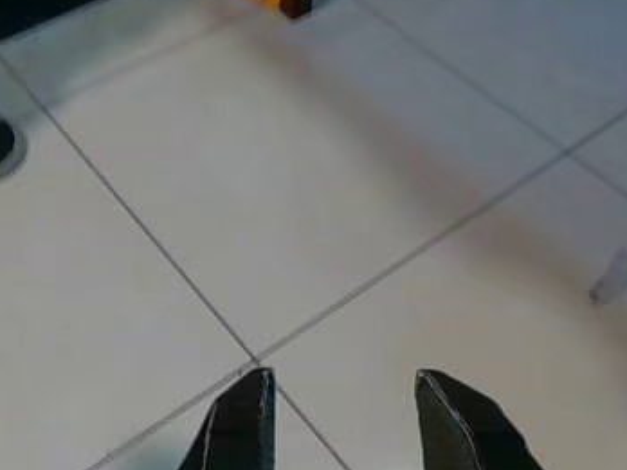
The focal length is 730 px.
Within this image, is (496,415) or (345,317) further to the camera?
(345,317)

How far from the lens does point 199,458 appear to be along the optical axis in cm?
8.6

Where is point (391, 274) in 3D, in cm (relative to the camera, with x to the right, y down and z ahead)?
(9.9, 5.2, 94.5)

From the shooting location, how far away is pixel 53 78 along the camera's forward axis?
1159 mm

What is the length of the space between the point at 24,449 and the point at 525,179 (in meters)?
0.737

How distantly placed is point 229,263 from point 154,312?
11.6 cm

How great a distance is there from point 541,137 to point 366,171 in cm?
26.6

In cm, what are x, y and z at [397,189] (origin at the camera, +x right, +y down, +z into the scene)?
(11.5, -6.0, 103.2)

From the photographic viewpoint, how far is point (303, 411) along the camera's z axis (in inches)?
32.75

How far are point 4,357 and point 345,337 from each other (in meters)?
0.408

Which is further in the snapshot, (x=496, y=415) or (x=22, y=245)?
(x=22, y=245)

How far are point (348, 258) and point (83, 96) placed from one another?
0.495m

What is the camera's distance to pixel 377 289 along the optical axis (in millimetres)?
931

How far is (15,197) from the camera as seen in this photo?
100.5cm

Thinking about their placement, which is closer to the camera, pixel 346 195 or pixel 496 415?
pixel 496 415

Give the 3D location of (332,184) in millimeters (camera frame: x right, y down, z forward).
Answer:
(26, -67, 1033)

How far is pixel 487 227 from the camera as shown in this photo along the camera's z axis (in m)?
0.995

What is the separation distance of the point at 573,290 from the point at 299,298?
1.130 ft

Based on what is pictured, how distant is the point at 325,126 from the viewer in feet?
3.620

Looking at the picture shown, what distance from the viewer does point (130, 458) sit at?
0.793m

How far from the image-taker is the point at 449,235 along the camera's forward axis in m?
0.985
